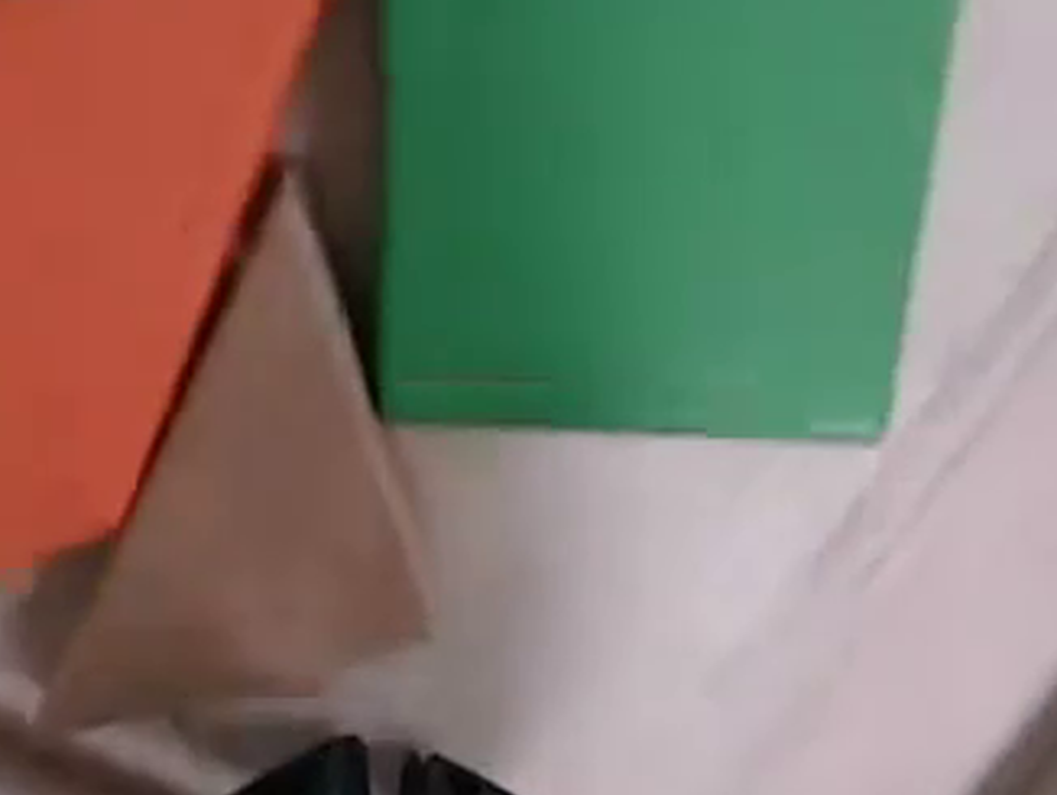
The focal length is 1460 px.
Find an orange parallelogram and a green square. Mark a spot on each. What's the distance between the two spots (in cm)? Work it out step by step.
Orange parallelogram: at (30, 270), depth ≈ 10.1 cm
Green square: at (659, 141), depth ≈ 9.8 cm
Gap in the image plane ≈ 4.4 cm
Depth gap = 10.1 - 9.8 = 0.3 cm
Total distance = √(gap in the image plane² + depth gap²) = √(4.4² + 0.3²) = 4.4 cm
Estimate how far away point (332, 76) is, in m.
0.103
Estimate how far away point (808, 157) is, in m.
0.098
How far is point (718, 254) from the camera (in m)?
0.101
